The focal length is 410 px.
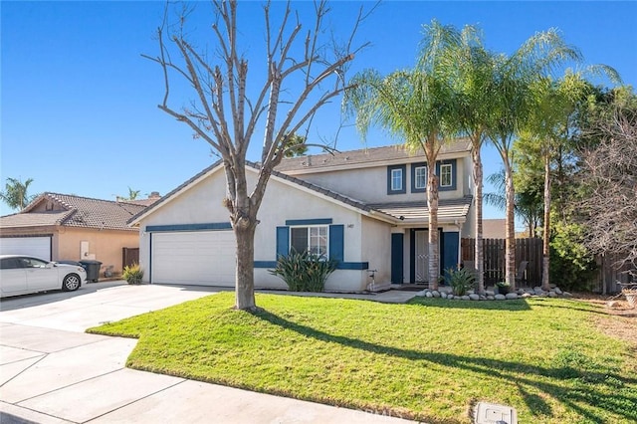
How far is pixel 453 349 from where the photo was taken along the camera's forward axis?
259 inches

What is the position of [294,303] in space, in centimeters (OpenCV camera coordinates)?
(-62, 232, 1055)

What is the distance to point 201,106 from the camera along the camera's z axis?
9734 millimetres

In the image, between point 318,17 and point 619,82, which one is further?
point 619,82

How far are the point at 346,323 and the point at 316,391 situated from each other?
10.1 feet

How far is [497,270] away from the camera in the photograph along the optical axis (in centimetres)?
1617

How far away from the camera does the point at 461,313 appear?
9.57 meters

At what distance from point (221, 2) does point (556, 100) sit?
10.1 metres

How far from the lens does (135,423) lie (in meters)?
4.59

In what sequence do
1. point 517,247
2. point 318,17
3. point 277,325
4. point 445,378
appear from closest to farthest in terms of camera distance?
1. point 445,378
2. point 277,325
3. point 318,17
4. point 517,247

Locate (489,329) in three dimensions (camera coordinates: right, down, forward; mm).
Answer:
(3231, 2232, 7840)

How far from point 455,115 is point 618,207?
4833 mm

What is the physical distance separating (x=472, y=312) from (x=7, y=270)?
14863 millimetres

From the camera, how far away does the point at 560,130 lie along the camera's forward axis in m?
14.3

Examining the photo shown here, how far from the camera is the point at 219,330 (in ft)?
25.6

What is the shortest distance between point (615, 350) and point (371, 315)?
4.35 meters

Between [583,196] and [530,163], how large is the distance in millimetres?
5625

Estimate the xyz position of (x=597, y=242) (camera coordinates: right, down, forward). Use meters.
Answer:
(6.52, 0.71, 9.68)

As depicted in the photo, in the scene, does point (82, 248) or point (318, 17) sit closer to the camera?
point (318, 17)

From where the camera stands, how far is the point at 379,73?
12.5 m

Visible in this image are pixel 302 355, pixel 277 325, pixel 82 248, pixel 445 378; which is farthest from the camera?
pixel 82 248

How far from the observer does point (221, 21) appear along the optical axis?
956cm

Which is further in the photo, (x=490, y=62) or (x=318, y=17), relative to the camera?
(x=490, y=62)
